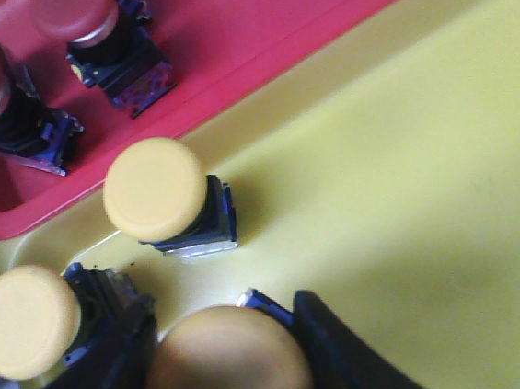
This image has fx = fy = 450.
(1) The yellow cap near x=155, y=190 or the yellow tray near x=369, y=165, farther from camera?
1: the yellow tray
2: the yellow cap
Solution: 1
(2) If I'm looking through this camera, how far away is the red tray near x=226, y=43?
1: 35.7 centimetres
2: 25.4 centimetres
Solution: 2
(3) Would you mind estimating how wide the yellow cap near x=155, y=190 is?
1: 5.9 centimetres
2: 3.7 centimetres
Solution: 2
